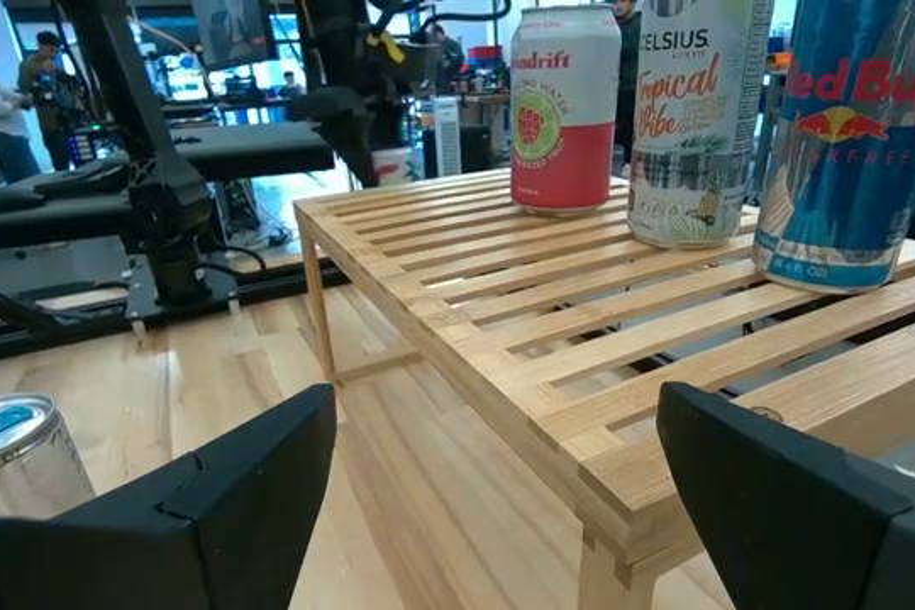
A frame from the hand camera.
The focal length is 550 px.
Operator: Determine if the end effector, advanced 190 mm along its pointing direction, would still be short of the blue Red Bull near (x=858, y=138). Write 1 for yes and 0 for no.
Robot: 0
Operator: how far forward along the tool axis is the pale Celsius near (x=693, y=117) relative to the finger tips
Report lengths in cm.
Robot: 17.1 cm.
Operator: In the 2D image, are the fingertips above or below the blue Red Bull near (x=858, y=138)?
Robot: Below.
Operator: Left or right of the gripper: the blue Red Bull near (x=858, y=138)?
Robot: Right.
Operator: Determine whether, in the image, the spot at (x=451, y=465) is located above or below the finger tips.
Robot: Below.
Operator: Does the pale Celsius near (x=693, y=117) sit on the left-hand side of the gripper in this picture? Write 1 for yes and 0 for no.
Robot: 0
